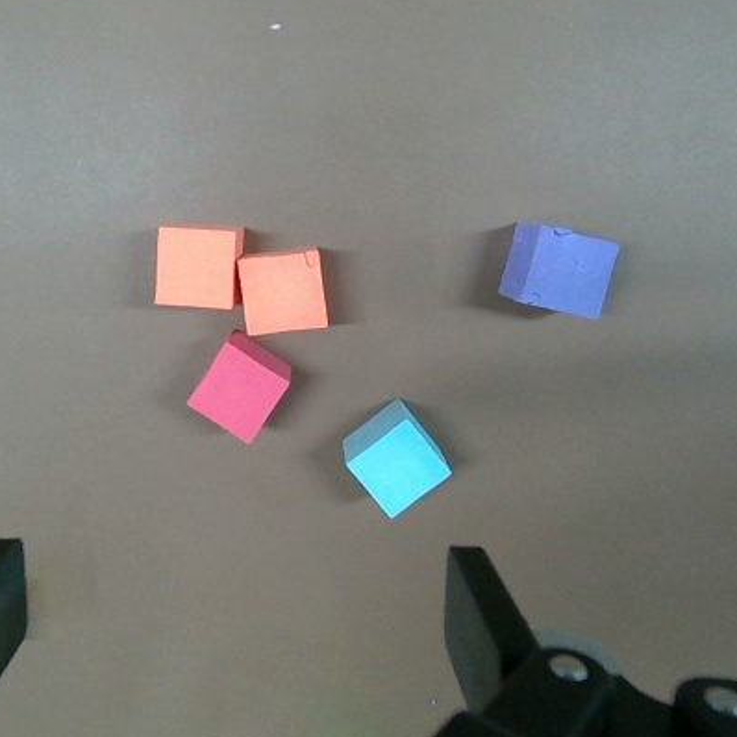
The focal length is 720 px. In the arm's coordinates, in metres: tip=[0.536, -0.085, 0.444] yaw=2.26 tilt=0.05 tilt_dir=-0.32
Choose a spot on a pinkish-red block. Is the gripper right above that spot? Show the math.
Pinkish-red block: pixel (245, 382)
Going straight down, the gripper lands at: (289, 334)
Offset right in the picture ≈ -0.036 m
Offset up in the picture ≈ -0.037 m
Picture right, in the arm's axes = (cos(yaw), sin(yaw)) = (cos(2.26), sin(2.26)) = (-0.636, 0.772)
Picture up, in the arm's axes = (-sin(yaw), cos(yaw)) = (-0.772, -0.636)
Move = offset right × picture right + offset up × picture up = -0.036 × (-0.636, 0.772) + (-0.037) × (-0.772, -0.636) = (0.051, -0.004) m
Target = tip + move = (0.536, -0.085) + (0.051, -0.004) = (0.587, -0.089) m
Distance to move = √(0.051² + (-0.004)²) = 0.051 m
Lined up (within 0.02 m)? 0.051 ≥ 0.02, so no
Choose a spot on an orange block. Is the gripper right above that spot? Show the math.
Orange block: pixel (282, 284)
Going straight down, the gripper lands at: (289, 334)
Offset right in the picture ≈ -0.005 m
Offset up in the picture ≈ 0.040 m
Picture right, in the arm's axes = (cos(yaw), sin(yaw)) = (cos(2.26), sin(2.26)) = (-0.636, 0.772)
Picture up, in the arm's axes = (-sin(yaw), cos(yaw)) = (-0.772, -0.636)
Move = offset right × picture right + offset up × picture up = -0.005 × (-0.636, 0.772) + 0.040 × (-0.772, -0.636) = (-0.028, -0.029) m
Target = tip + move = (0.536, -0.085) + (-0.028, -0.029) = (0.508, -0.114) m
Distance to move = √((-0.028)² + (-0.029)²) = 0.040 m
Lined up (within 0.02 m)? 0.040 ≥ 0.02, so no
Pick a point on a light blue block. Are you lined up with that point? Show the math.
Light blue block: pixel (397, 462)
Going straight down, the gripper lands at: (289, 334)
Offset right in the picture ≈ 0.082 m
Offset up in the picture ≈ -0.101 m
Picture right, in the arm's axes = (cos(yaw), sin(yaw)) = (cos(2.26), sin(2.26)) = (-0.636, 0.772)
Picture up, in the arm's axes = (-sin(yaw), cos(yaw)) = (-0.772, -0.636)
Move = offset right × picture right + offset up × picture up = 0.082 × (-0.636, 0.772) + (-0.101) × (-0.772, -0.636) = (0.026, 0.128) m
Target = tip + move = (0.536, -0.085) + (0.026, 0.128) = (0.562, 0.043) m
Distance to move = √(0.026² + 0.128²) = 0.131 m
Lined up (within 0.02 m)? 0.131 ≥ 0.02, so no
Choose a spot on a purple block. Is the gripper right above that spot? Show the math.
Purple block: pixel (558, 267)
Going straight down, the gripper lands at: (289, 334)
Offset right in the picture ≈ 0.202 m
Offset up in the picture ≈ 0.049 m
Picture right, in the arm's axes = (cos(yaw), sin(yaw)) = (cos(2.26), sin(2.26)) = (-0.636, 0.772)
Picture up, in the arm's axes = (-sin(yaw), cos(yaw)) = (-0.772, -0.636)
Move = offset right × picture right + offset up × picture up = 0.202 × (-0.636, 0.772) + 0.049 × (-0.772, -0.636) = (-0.166, 0.125) m
Target = tip + move = (0.536, -0.085) + (-0.166, 0.125) = (0.370, 0.040) m
Distance to move = √((-0.166)² + 0.125²) = 0.208 m
Lined up (within 0.02 m)? 0.208 ≥ 0.02, so no
